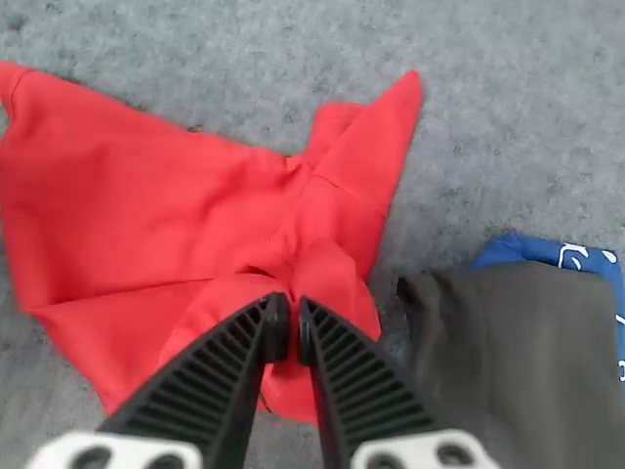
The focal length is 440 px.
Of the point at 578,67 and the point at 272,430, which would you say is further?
the point at 578,67

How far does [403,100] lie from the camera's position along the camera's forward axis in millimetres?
311

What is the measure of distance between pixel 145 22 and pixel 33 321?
0.686ft

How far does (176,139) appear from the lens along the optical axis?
0.945 feet

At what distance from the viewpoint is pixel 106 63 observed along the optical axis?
11.76 inches

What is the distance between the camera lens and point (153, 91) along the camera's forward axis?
300mm

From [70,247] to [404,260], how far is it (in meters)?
0.21

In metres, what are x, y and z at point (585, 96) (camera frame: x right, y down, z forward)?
(0.215, -0.105, 0.346)

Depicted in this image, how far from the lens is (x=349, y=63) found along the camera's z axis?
323 millimetres

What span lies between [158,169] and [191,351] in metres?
0.20

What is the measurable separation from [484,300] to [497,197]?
0.10 meters

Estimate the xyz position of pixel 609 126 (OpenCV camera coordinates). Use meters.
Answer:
(0.234, -0.081, 0.345)

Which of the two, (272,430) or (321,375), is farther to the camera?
(272,430)

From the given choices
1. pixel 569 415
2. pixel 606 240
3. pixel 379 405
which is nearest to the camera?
pixel 379 405

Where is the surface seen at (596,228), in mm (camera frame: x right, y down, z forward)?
(213, -2, 329)

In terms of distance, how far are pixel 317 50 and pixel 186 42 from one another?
0.09m

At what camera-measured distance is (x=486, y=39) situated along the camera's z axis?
1.120 feet

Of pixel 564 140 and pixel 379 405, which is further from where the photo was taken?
pixel 564 140

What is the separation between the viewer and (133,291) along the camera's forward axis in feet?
0.80

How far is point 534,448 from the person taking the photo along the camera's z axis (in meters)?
0.25

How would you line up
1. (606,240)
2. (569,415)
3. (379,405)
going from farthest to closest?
(606,240) → (569,415) → (379,405)

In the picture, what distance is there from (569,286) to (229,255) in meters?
0.21

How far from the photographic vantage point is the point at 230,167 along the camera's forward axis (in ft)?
0.94
